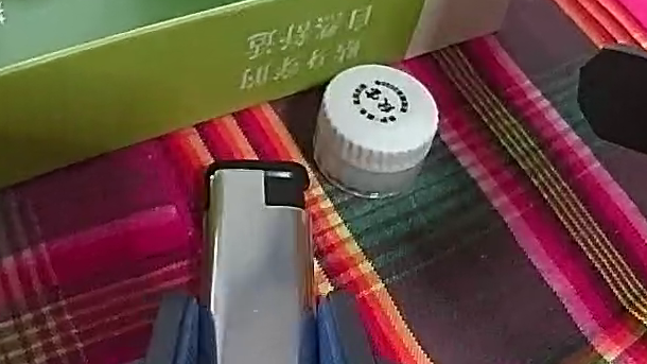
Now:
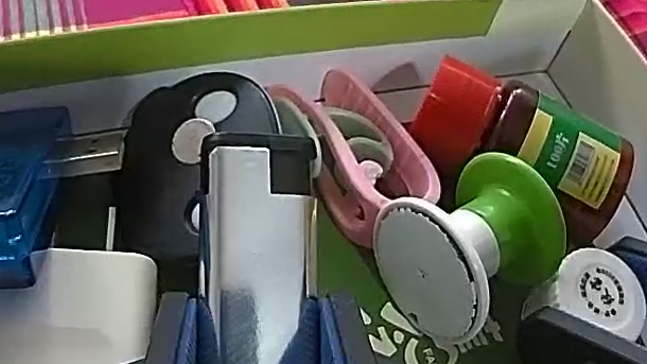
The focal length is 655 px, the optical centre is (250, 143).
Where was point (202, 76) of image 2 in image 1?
out of view
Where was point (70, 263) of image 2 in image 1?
out of view
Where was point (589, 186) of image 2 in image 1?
out of view
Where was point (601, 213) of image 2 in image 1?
out of view
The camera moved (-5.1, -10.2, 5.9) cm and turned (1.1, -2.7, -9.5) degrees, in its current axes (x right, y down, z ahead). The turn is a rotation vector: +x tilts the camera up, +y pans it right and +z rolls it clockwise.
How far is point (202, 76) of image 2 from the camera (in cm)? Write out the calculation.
Same point in image 1: out of view, so can't triangulate
Estimated depth ≈ 15.2 cm
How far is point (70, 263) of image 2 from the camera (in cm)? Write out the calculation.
Same point in image 1: out of view, so can't triangulate
Estimated depth ≈ 11.8 cm
